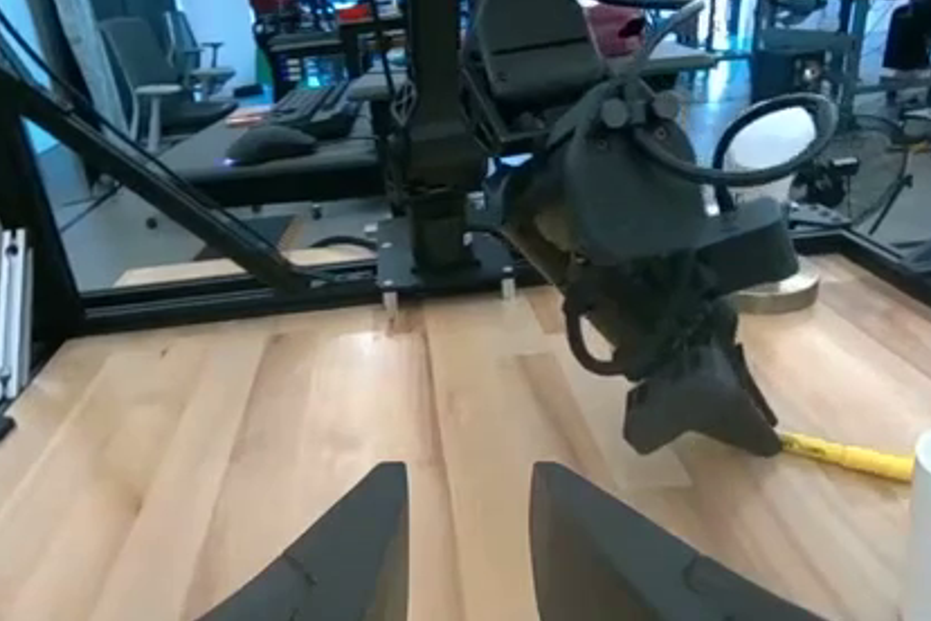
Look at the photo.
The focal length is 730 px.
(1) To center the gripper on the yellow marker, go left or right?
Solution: Right for the yellow marker.
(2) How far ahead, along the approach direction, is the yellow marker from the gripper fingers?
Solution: 0.247m forward.
